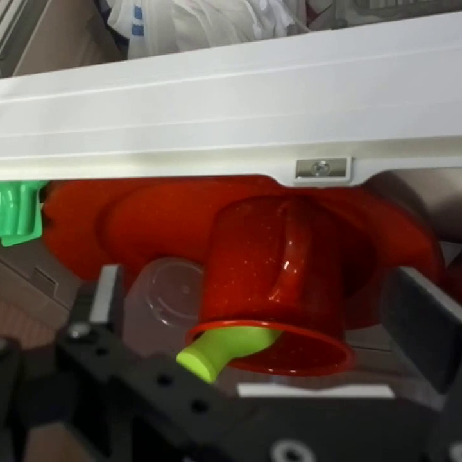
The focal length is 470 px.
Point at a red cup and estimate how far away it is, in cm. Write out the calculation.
Location: (274, 289)
Edges: (203, 286), (342, 286)
Span in the image = 342 − 203 = 139 px
Actual span ≈ 7.3 cm
Distance from the camera = focal length × actual span ÷ span in the image = 470 × 7.3 ÷ 139 = 24.7 cm
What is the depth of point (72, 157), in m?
0.226
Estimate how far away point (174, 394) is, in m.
0.088
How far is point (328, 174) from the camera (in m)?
0.180
